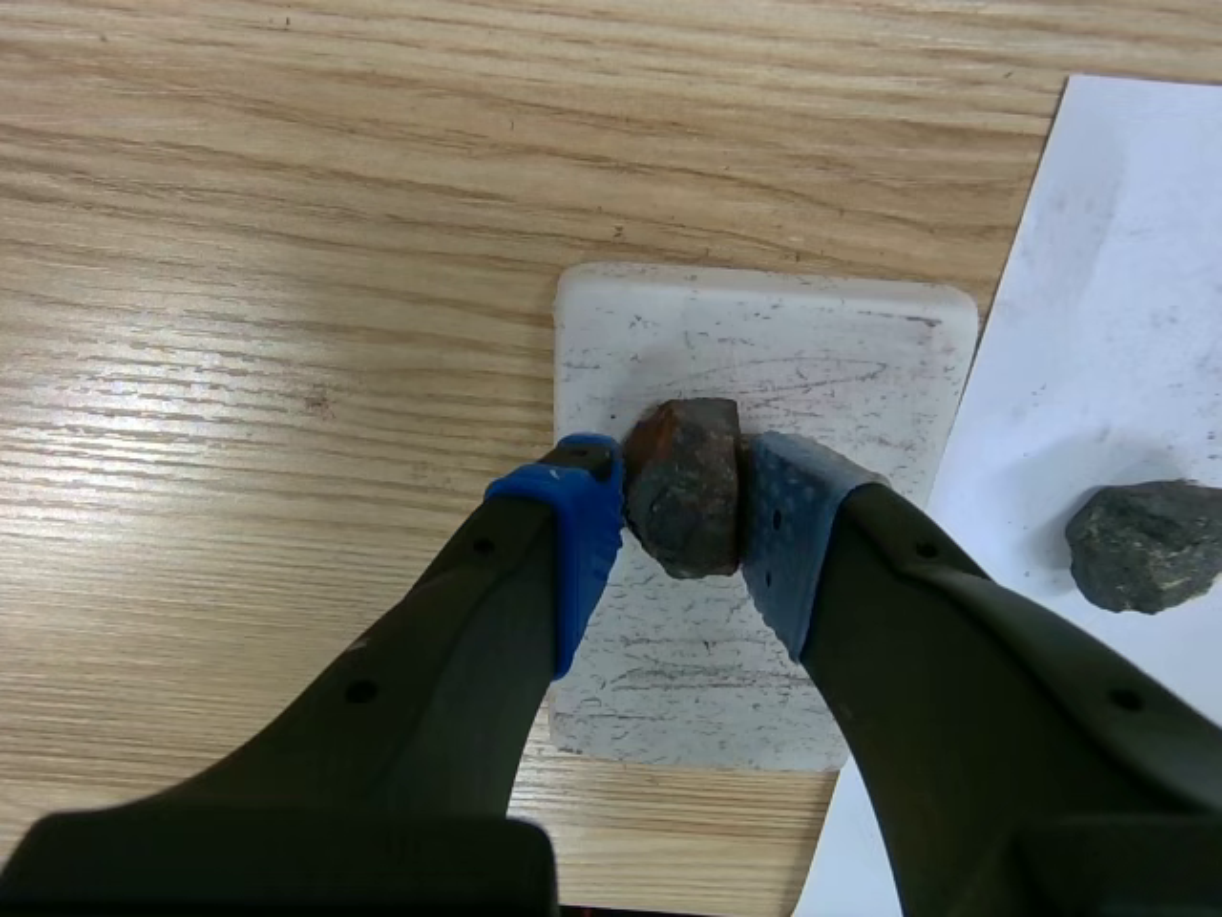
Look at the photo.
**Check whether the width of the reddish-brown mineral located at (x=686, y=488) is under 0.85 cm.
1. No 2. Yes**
1

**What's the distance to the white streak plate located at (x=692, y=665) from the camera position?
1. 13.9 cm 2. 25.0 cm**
1

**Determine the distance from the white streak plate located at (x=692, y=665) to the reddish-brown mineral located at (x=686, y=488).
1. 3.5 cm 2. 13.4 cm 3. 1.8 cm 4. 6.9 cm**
1

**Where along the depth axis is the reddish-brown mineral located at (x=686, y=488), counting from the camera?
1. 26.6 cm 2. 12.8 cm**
2

